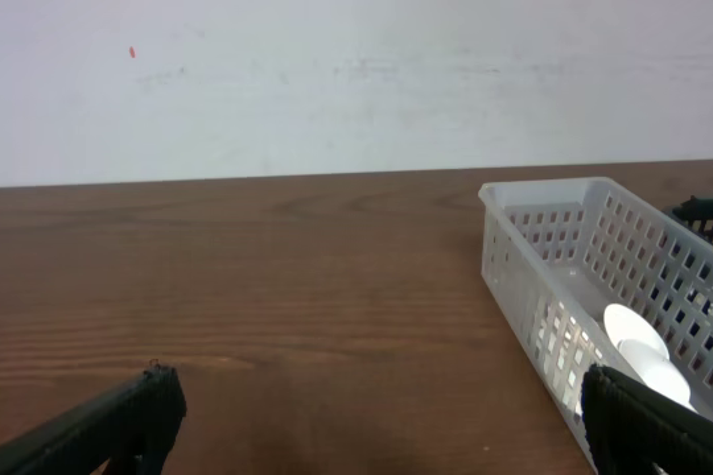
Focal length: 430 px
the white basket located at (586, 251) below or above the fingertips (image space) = above
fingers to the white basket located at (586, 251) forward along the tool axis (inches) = 11.7
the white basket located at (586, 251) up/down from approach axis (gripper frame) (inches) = down by 4.8
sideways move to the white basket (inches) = right by 8.0
